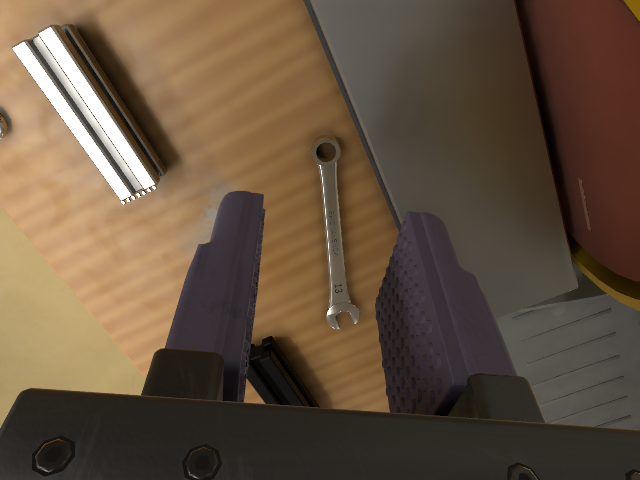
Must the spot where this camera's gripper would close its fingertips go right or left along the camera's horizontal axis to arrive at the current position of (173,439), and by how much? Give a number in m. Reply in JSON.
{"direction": "left", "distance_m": 0.021}

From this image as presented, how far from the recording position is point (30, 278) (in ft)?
4.410

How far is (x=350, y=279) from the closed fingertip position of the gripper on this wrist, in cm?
26.3

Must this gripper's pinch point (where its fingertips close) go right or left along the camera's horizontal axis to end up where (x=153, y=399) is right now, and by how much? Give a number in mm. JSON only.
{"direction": "left", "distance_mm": 25}

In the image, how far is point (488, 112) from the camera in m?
0.215

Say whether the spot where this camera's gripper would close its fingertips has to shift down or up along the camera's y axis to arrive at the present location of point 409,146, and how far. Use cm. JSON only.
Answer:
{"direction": "up", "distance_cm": 4.9}

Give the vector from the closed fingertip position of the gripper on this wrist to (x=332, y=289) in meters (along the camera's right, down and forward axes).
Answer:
(0.009, 0.038, 0.257)

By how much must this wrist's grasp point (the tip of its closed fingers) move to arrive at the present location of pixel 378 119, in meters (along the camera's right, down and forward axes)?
(0.026, -0.061, 0.083)

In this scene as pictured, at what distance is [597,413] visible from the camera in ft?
1.560

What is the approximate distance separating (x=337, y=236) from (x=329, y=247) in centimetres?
1.2

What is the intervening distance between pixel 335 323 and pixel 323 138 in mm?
166

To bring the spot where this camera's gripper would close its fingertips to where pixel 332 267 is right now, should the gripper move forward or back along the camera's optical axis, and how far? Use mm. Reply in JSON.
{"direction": "forward", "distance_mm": 247}

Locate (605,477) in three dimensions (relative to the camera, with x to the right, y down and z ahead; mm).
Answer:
(40, 34, 65)

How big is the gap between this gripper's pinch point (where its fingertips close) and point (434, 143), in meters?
0.116

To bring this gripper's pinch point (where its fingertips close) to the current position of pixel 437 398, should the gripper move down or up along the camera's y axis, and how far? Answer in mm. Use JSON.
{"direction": "down", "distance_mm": 26}

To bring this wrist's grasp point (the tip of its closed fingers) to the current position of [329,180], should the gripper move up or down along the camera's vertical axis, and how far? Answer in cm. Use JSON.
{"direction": "up", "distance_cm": 4.9}

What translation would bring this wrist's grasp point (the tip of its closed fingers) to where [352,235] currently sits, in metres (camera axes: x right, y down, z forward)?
(0.025, -0.008, 0.241)

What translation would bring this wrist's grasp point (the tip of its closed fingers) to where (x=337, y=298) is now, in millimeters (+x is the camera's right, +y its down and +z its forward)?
(13, 46, 262)

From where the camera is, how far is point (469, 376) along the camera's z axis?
8.2cm
